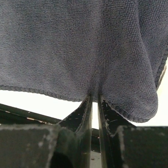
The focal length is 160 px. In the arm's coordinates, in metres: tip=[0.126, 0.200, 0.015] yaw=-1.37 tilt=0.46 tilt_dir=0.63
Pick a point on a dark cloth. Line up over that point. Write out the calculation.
Dark cloth: at (48, 39)
Spot straight below the gripper: (95, 97)
Offset right in the picture ≈ -0.038 m
Offset up in the picture ≈ 0.055 m
Picture right, in the arm's axes = (cos(yaw), sin(yaw)) = (cos(-1.37), sin(-1.37)) = (0.199, -0.980)
Picture up, in the arm's axes = (-sin(yaw), cos(yaw)) = (0.980, 0.199)
Move = offset right * picture right + offset up * picture up = -0.038 * (0.199, -0.980) + 0.055 * (0.980, 0.199) = (0.046, 0.048) m
New position = tip + move = (0.126, 0.200) + (0.046, 0.048) = (0.172, 0.248) m
Length of the move = sqrt(0.046^2 + 0.048^2) = 0.066 m
Already lined up (within 0.02 m)? 0.066 >= 0.02, so no
